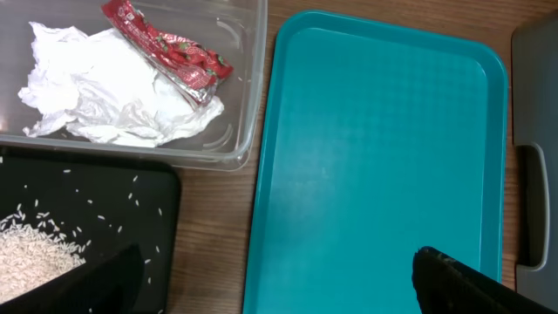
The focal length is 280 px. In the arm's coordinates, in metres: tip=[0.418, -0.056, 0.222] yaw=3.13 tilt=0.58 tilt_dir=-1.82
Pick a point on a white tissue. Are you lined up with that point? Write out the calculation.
White tissue: pixel (99, 94)
Spot straight below the gripper: (247, 209)
Gap right in the image ~ -0.149 m
Gap up in the image ~ 0.114 m
Image right, in the arm's axes = (cos(yaw), sin(yaw)) = (cos(3.13), sin(3.13)) = (-1.000, 0.012)
Image up, in the arm's axes = (-sin(yaw), cos(yaw)) = (-0.012, -1.000)
Move = gap right * image right + gap up * image up = -0.149 * (-1.000, 0.012) + 0.114 * (-0.012, -1.000) = (0.148, -0.116) m
Target = tip + move = (0.418, -0.056) + (0.148, -0.116) = (0.566, -0.172) m
Length of the move = sqrt(0.148**2 + (-0.116)**2) = 0.188 m
Lined up (within 0.02 m)? 0.188 >= 0.02, so no
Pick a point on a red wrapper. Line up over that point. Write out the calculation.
Red wrapper: pixel (190, 64)
Spot straight below the gripper: (247, 209)
Gap right in the image ~ -0.063 m
Gap up in the image ~ 0.148 m
Image right, in the arm's axes = (cos(yaw), sin(yaw)) = (cos(3.13), sin(3.13)) = (-1.000, 0.012)
Image up, in the arm's axes = (-sin(yaw), cos(yaw)) = (-0.012, -1.000)
Move = gap right * image right + gap up * image up = -0.063 * (-1.000, 0.012) + 0.148 * (-0.012, -1.000) = (0.061, -0.149) m
Target = tip + move = (0.418, -0.056) + (0.061, -0.149) = (0.479, -0.205) m
Length of the move = sqrt(0.061**2 + (-0.149)**2) = 0.161 m
Lined up to begin with (within 0.02 m)? 0.161 >= 0.02, so no
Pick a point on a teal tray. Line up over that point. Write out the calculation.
Teal tray: pixel (380, 179)
Spot straight below the gripper: (247, 209)
Gap right in the image ~ 0.159 m
Gap up in the image ~ 0.037 m
Image right, in the arm's axes = (cos(yaw), sin(yaw)) = (cos(3.13), sin(3.13)) = (-1.000, 0.012)
Image up, in the arm's axes = (-sin(yaw), cos(yaw)) = (-0.012, -1.000)
Move = gap right * image right + gap up * image up = 0.159 * (-1.000, 0.012) + 0.037 * (-0.012, -1.000) = (-0.159, -0.035) m
Target = tip + move = (0.418, -0.056) + (-0.159, -0.035) = (0.259, -0.091) m
Length of the move = sqrt((-0.159)**2 + (-0.035)**2) = 0.163 m
Lined up to begin with (within 0.02 m)? 0.163 >= 0.02, so no
